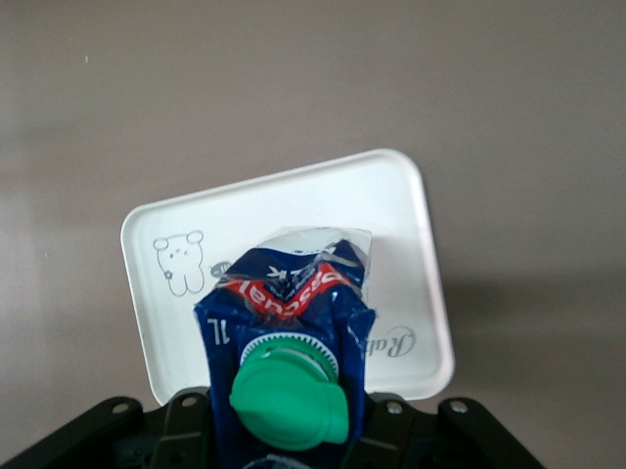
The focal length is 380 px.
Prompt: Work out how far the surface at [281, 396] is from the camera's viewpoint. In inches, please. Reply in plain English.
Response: I'd say 3.8 inches.

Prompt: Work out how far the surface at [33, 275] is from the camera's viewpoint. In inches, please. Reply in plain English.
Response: I'd say 17.3 inches.

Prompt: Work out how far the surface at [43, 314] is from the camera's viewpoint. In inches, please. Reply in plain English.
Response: I'd say 17.3 inches.

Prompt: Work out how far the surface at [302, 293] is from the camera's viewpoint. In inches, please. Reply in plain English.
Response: I'd say 4.7 inches.

